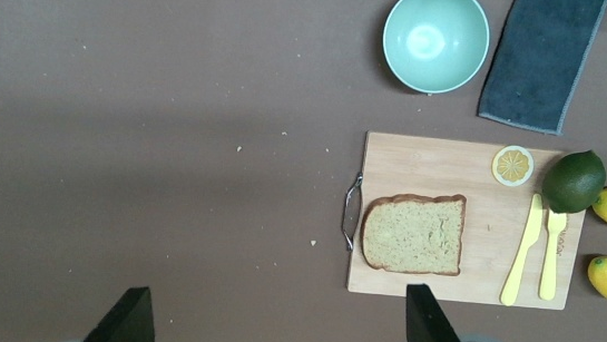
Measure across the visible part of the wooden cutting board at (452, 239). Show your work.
True span ~ 23.4 cm
Endpoints: (446, 300), (462, 141)
Span in the image = sqrt((462 - 446)**2 + (300 - 141)**2) = 160 px
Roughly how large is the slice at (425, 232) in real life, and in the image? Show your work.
True span ~ 14.0 cm
Endpoints: (361, 231), (461, 234)
Span in the image = sqrt((461 - 361)**2 + (234 - 231)**2) = 100 px
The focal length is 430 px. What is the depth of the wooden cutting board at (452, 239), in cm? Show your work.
Depth = focal length * true span / span in the image = 430 * 23.4 / 160 = 62.9 cm
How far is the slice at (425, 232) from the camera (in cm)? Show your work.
Depth = focal length * true span / span in the image = 430 * 14.0 / 100 = 60.2 cm
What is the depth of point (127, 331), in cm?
12.8
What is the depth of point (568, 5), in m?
0.570
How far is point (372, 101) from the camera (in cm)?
59.1
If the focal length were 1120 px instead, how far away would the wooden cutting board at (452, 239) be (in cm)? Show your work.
Depth = focal length * true span / span in the image = 1120 * 23.4 / 160 = 163.8 cm
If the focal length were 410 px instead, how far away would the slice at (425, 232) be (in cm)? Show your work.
Depth = focal length * true span / span in the image = 410 * 14.0 / 100 = 57.4 cm
